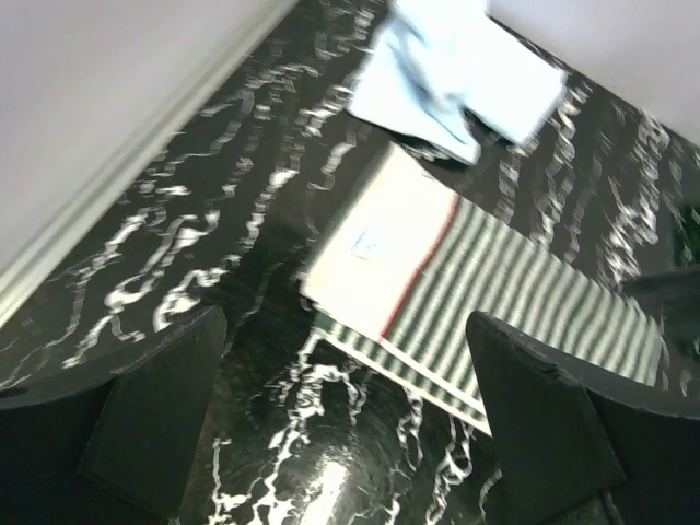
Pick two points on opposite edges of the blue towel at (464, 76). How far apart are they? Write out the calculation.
Real size: about 24.6 cm
Opposite edges: (374, 38), (550, 113)
Size in the image = sqrt((550 - 374)^2 + (113 - 38)^2) = 191 px
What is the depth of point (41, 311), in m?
0.334
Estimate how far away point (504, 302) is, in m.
0.441
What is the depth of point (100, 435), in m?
0.075
